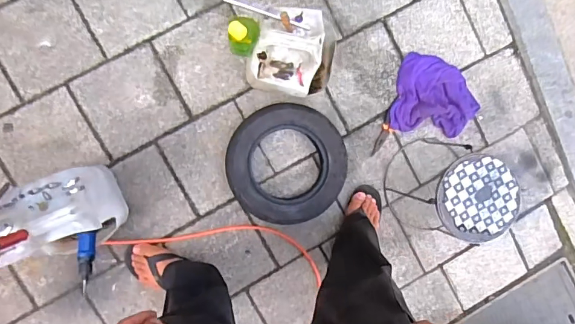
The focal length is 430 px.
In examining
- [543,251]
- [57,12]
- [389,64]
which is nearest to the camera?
[57,12]

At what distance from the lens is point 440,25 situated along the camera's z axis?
128.2 centimetres

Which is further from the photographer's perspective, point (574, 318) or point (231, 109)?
point (574, 318)

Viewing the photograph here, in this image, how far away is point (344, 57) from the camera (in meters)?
1.235

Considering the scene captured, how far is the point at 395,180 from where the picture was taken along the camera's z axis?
130.3 cm

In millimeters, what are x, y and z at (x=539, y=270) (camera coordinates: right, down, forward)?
(826, 355, 1416)

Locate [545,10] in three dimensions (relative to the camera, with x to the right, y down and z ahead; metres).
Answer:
(0.769, -0.451, 1.290)

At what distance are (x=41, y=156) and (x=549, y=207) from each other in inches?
59.66

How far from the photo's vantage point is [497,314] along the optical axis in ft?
4.669

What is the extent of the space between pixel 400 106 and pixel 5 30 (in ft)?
3.543

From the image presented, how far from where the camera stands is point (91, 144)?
114.8 centimetres

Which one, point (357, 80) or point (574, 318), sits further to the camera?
point (574, 318)

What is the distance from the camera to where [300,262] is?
4.216 ft

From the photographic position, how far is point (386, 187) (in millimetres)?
1305

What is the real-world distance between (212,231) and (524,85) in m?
1.046

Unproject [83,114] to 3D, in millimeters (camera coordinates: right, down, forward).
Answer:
(-544, -126, 1151)

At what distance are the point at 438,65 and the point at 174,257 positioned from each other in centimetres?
93.6

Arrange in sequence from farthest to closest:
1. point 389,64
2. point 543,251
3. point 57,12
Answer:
point 543,251 → point 389,64 → point 57,12

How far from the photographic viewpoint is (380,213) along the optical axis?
1278 mm

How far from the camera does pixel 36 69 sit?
1.128 metres

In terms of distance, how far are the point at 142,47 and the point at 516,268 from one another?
52.31 inches

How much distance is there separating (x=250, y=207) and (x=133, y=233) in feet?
1.065
